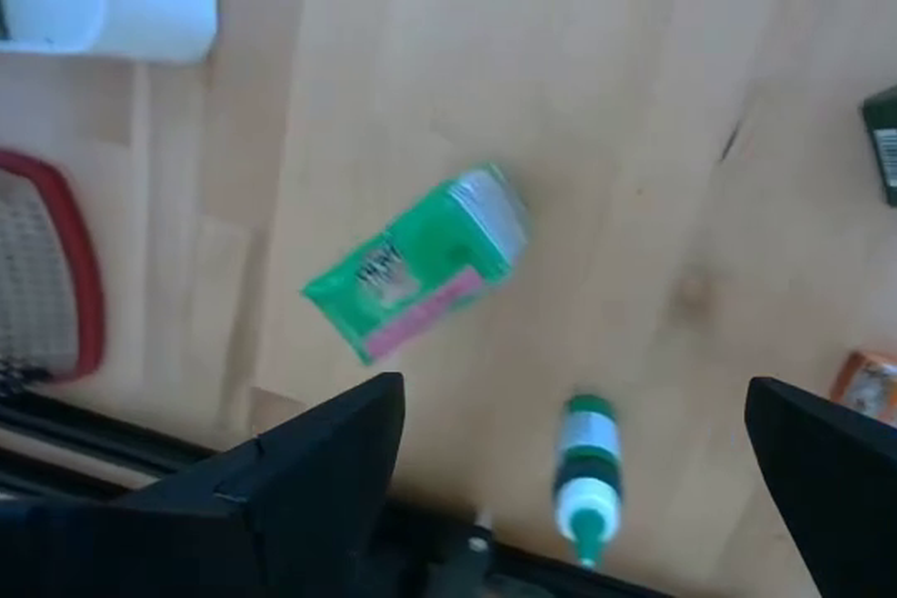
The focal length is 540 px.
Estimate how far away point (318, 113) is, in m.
0.301
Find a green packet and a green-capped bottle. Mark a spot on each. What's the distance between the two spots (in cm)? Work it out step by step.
Green packet: at (442, 254), depth: about 18.7 cm
Green-capped bottle: at (590, 447), depth: about 27.5 cm
Gap across the image: about 11.0 cm
Depth gap = 27.5 - 18.7 = 8.8 cm
Distance = sqrt(gap across the image^2 + depth gap^2) = sqrt(11.0^2 + 8.8^2) = 14.1 cm
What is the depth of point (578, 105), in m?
0.284
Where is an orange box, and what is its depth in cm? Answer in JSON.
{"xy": [886, 387], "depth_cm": 26.5}
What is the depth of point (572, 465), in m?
0.266
